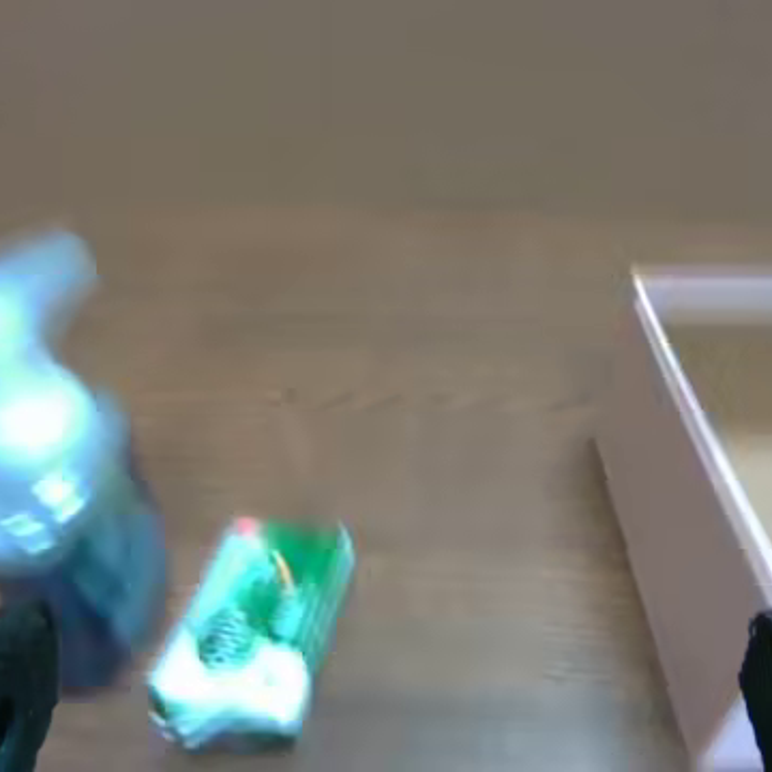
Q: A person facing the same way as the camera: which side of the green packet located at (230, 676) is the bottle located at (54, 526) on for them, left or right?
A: Left
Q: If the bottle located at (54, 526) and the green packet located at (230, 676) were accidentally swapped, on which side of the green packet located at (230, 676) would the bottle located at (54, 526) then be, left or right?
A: Right
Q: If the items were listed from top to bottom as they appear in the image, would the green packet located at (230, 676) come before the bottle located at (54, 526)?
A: No
